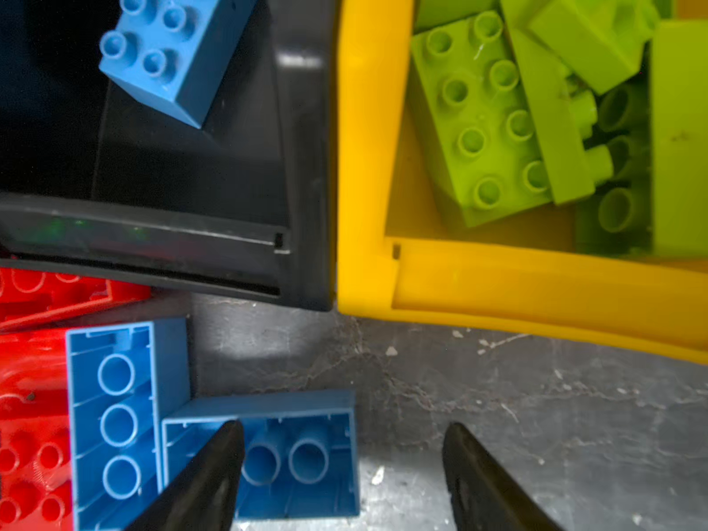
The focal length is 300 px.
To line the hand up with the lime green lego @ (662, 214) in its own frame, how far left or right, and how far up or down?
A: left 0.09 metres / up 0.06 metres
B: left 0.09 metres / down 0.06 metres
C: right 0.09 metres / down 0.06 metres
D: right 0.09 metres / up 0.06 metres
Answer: D: right 0.09 metres / up 0.06 metres
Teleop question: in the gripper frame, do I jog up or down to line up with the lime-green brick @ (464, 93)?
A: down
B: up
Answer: B: up
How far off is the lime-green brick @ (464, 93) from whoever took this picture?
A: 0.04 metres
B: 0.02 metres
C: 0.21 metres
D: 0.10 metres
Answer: D: 0.10 metres
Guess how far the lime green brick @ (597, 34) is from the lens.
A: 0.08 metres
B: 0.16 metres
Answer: A: 0.08 metres
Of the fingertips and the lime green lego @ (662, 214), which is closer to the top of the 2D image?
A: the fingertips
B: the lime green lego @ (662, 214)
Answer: B: the lime green lego @ (662, 214)
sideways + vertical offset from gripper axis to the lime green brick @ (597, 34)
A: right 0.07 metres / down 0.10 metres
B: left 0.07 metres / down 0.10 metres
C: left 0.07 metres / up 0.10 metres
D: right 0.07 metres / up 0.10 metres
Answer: D: right 0.07 metres / up 0.10 metres
